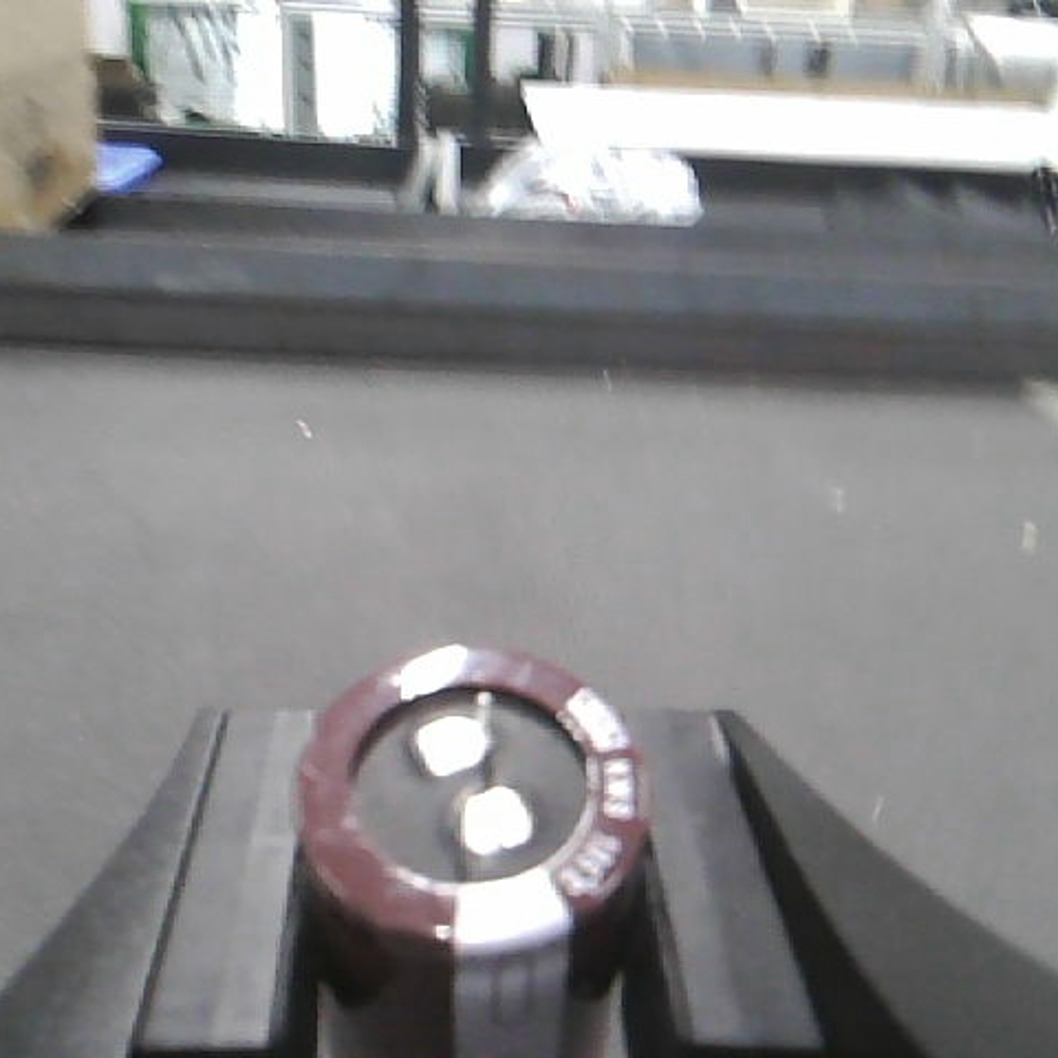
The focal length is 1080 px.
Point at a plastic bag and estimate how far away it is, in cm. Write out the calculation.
Location: (607, 186)
Opposite edges: (487, 178), (698, 190)
Size in pixels = sqrt((698 - 487)**2 + (190 - 178)**2) = 211 px
True size ~ 27.4 cm
Depth = focal length * true size / size in pixels = 1080 * 27.4 / 211 = 140.2 cm
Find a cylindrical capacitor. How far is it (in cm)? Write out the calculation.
Location: (474, 792)
Opposite edges: (305, 851), (642, 851)
Size in pixels = 642 - 305 = 337 px
True size ~ 2.9 cm
Depth = focal length * true size / size in pixels = 1080 * 2.9 / 337 = 9.3 cm
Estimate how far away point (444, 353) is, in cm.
74.2
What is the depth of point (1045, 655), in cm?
48.1
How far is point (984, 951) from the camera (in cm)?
7.9
